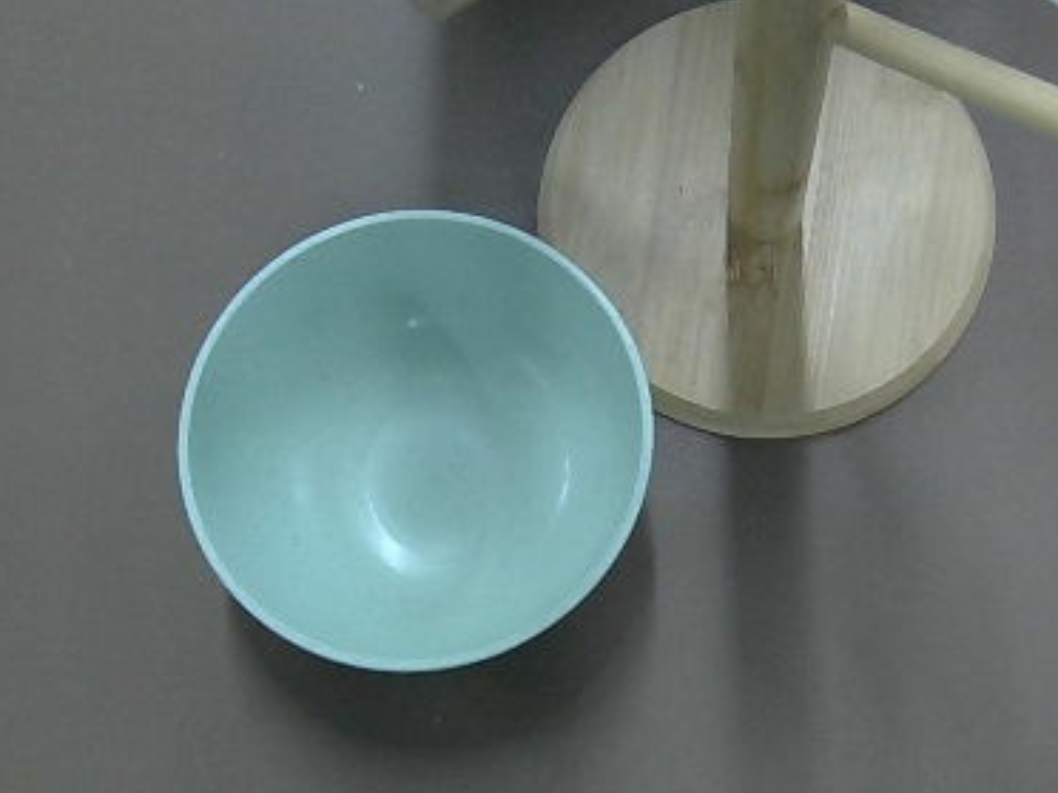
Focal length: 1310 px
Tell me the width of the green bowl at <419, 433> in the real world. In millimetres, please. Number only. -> 134
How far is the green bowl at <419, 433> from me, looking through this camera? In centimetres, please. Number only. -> 42.7
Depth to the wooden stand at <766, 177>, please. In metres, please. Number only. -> 0.383
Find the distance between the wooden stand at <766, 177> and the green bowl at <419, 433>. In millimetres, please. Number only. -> 138
